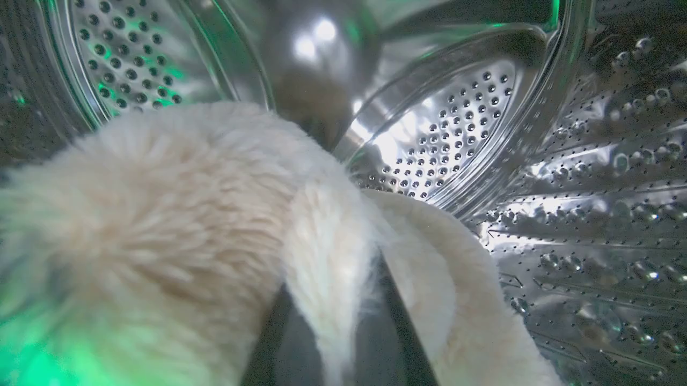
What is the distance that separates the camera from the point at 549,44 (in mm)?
270

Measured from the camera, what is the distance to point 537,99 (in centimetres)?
28.8

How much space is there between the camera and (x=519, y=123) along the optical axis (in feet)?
0.972
